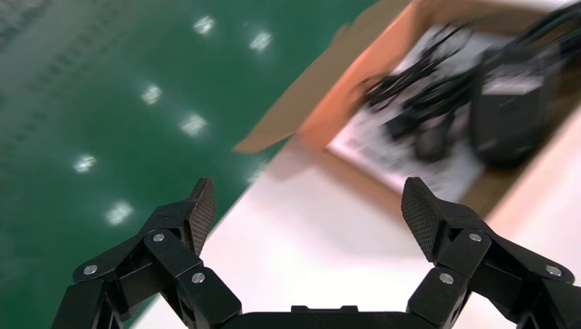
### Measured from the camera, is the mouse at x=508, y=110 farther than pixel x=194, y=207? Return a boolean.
True

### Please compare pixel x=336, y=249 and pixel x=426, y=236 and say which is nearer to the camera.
Pixel x=426, y=236

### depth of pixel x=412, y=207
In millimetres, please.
About 149 mm

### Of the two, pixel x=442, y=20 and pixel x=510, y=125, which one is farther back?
Pixel x=442, y=20

